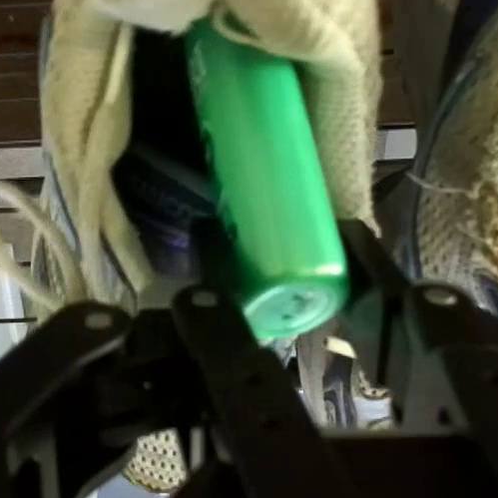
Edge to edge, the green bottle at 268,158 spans 22 mm.
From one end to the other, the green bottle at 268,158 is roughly 65 mm.
